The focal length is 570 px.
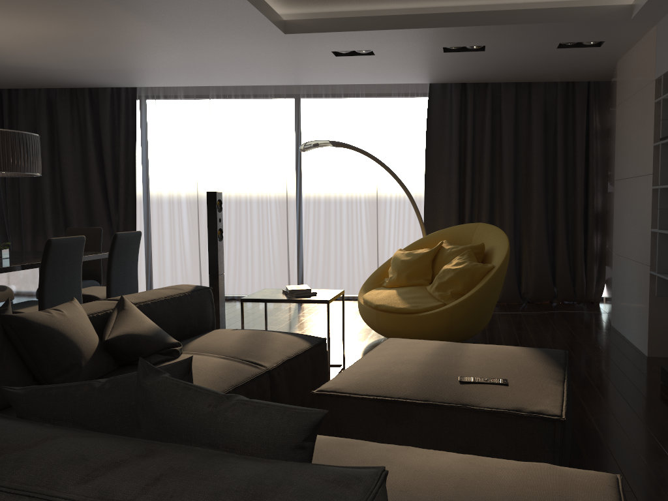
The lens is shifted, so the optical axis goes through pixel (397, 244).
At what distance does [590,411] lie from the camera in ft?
10.7

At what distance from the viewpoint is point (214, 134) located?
693 cm

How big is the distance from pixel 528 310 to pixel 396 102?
286cm

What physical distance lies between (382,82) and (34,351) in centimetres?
475

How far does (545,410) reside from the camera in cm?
221

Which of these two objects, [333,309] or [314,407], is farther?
[333,309]

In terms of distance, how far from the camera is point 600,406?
3.34 meters

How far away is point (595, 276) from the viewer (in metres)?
6.59

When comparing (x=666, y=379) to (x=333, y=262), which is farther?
(x=333, y=262)

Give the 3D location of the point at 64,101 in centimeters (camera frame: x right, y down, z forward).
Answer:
(-392, -169, 676)

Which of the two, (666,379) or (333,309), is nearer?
(666,379)

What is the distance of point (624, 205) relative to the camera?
510 cm

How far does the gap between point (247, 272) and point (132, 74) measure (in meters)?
2.56

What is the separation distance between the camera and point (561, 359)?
2922 mm

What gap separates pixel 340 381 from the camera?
2.54 m

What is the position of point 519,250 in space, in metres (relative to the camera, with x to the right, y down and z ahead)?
(1.43, 0.06, 6.70)

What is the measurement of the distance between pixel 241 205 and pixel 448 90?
2.83 meters

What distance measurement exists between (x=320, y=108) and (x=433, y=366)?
4.86m

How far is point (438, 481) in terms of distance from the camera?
5.17ft

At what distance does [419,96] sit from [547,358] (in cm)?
462

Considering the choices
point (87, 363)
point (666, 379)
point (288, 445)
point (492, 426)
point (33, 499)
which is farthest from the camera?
point (666, 379)

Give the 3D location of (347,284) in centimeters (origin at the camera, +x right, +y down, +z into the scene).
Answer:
(-61, 49, 704)

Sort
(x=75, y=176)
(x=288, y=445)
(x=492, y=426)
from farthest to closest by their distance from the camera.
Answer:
1. (x=75, y=176)
2. (x=492, y=426)
3. (x=288, y=445)
